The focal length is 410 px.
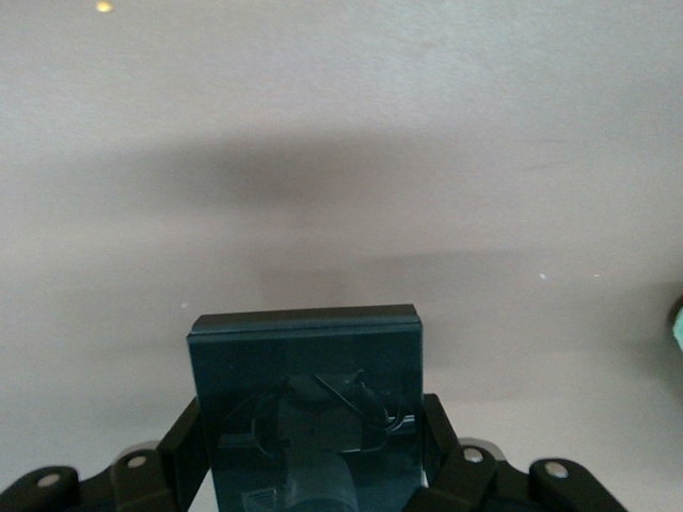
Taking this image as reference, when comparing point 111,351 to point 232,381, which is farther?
point 111,351

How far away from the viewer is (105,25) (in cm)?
16.8

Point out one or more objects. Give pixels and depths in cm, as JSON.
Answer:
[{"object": "black phone", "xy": [306, 353], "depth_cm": 12.6}]

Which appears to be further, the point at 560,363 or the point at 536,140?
the point at 560,363

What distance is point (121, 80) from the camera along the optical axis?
17.5 centimetres

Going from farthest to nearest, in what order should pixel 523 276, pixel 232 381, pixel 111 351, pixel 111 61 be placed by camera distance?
1. pixel 111 351
2. pixel 523 276
3. pixel 111 61
4. pixel 232 381

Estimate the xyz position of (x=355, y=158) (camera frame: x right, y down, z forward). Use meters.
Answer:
(0.005, -0.044, 0.182)

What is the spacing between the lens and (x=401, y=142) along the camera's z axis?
179 millimetres

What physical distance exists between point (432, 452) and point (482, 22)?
15.9 cm

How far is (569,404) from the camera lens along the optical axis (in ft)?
0.72

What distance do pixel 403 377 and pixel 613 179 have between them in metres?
0.13

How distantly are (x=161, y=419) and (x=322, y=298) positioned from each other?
12.3cm

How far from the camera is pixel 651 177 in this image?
17.9 cm

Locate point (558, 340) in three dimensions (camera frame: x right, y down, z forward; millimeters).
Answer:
(109, 42, 208)

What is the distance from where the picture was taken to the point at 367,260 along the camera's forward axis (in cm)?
19.8

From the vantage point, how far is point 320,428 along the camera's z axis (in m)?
0.13

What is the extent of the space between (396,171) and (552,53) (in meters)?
0.08

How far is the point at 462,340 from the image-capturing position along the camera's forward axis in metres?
0.21
